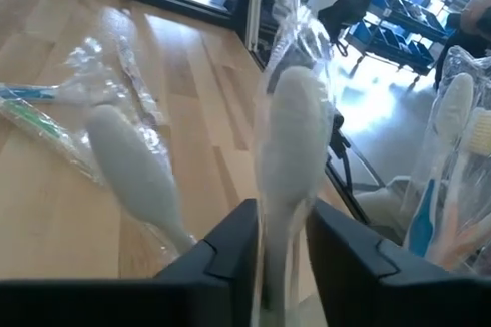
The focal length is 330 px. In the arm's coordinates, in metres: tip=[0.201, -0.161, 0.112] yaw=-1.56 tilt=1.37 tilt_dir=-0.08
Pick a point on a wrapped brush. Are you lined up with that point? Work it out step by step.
Wrapped brush: pixel (290, 146)
Going straight down, the gripper lands at: (284, 206)
Offset right in the picture ≈ -0.009 m
Offset up in the picture ≈ -0.003 m
Picture right, in the arm's axes = (cos(yaw), sin(yaw)) = (cos(-1.56), sin(-1.56)) = (0.011, -1.000)
Picture up, in the arm's axes = (-sin(yaw), cos(yaw)) = (1.000, 0.011)
Move = offset right · picture right + offset up · picture up = -0.009 · (0.011, -1.000) + (-0.003) · (1.000, 0.011) = (-0.003, 0.009) m
New position = tip + move = (0.201, -0.161) + (-0.003, 0.009) = (0.198, -0.152) m
Distance to move = √((-0.003)² + 0.009²) = 0.009 m
Lined up (within 0.02 m)? 0.009 < 0.02, so yes
